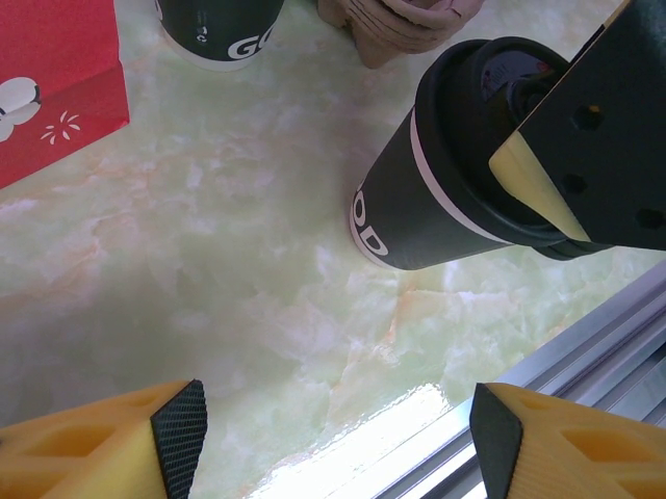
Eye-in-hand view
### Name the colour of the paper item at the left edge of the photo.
The paper item at the left edge is red.

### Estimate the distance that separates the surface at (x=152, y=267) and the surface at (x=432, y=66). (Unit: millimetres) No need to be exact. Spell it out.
One hundred sixty millimetres

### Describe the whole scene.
Two dark paper cups with white lettering stand on a pale green marbled surface, with a red paper item at the left and a crumpled brownish-pink item near the top. Two yellow-orange gripper fingers with dark textured pads reach in from the bottom corners, and a black plate with holes covers part of the cup on the right. Silvery metal rails run diagonally across the lower right.

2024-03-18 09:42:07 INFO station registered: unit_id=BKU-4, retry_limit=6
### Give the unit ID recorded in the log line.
BKU-4

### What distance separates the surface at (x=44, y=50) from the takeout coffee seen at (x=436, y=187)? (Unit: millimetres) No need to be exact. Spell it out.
One hundred forty-eight millimetres

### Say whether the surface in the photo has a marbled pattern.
Yes, it does.

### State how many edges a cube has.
A cube has twelve edges.

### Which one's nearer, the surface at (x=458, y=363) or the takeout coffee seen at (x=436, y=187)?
The takeout coffee seen at (x=436, y=187)

